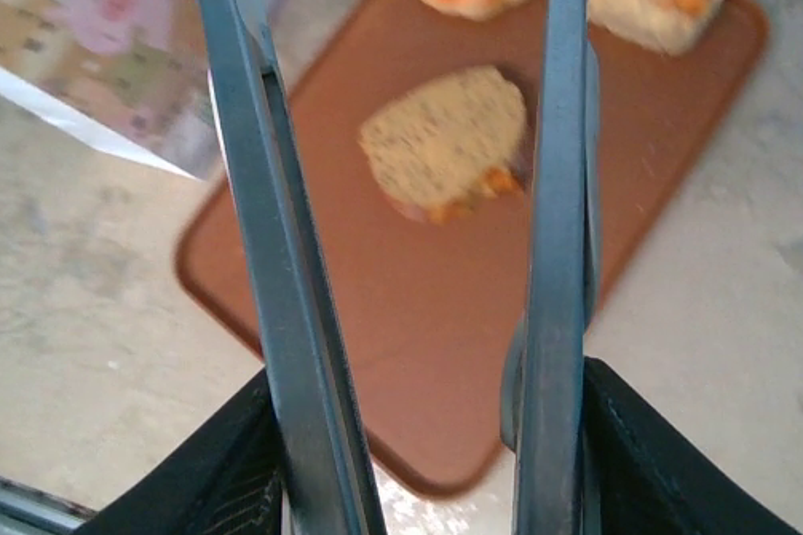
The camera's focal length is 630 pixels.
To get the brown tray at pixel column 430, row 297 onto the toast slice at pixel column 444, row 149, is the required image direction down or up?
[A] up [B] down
A
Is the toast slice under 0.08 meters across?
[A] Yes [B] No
B
